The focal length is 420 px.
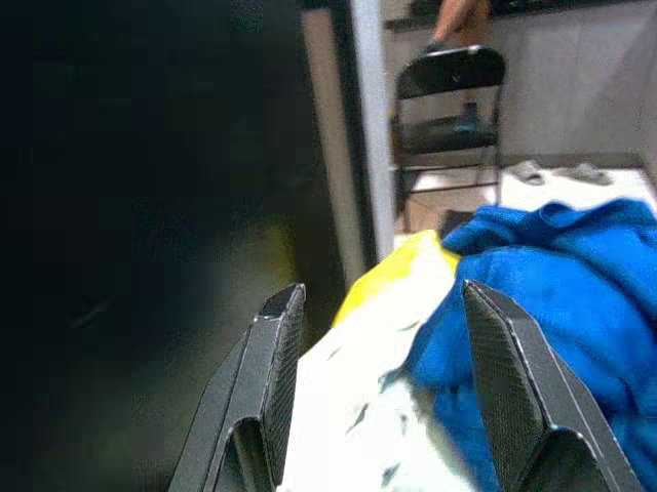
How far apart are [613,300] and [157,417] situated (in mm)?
243

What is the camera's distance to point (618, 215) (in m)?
0.274

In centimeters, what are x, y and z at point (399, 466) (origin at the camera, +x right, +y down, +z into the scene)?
(4.0, 12.8, 24.3)

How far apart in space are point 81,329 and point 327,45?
0.971 meters

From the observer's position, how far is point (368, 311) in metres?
0.298

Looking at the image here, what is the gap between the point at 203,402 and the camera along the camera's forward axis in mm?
72

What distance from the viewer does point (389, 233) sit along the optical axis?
4.584 feet

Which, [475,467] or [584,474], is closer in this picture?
[584,474]

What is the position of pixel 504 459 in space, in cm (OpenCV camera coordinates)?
(3.4, 4.1, 8.1)

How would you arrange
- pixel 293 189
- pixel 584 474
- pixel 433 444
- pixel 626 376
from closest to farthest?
pixel 584 474
pixel 626 376
pixel 433 444
pixel 293 189

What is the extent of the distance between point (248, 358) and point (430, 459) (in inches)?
8.60

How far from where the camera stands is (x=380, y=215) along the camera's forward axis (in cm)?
128.8

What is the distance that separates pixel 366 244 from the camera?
125.8cm

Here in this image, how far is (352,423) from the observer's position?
233mm

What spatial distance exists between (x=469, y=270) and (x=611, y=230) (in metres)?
0.094

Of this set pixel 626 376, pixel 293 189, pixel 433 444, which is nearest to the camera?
pixel 626 376

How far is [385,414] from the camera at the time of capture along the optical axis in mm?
247

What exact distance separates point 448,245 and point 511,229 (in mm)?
48

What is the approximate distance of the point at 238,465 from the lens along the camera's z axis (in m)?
0.068

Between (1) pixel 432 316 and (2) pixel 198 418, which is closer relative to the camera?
(2) pixel 198 418

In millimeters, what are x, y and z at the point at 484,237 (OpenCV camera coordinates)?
(112, -8, 306)

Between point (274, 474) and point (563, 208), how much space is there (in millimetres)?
265
